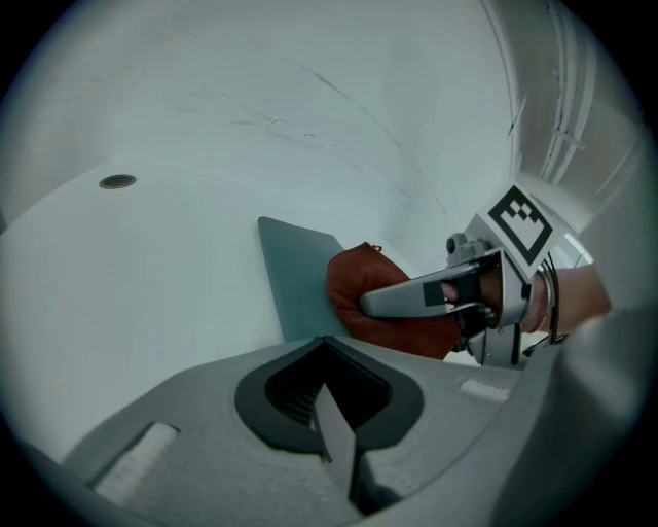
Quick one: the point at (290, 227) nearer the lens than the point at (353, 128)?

Yes.

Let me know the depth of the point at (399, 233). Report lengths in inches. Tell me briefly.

It's roughly 29.1 inches from the lens.

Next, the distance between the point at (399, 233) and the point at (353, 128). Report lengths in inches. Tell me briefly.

approx 21.4 inches

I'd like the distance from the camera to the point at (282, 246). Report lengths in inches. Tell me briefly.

7.6 inches from the camera.

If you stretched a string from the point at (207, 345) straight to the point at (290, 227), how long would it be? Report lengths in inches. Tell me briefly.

About 7.4 inches apart.

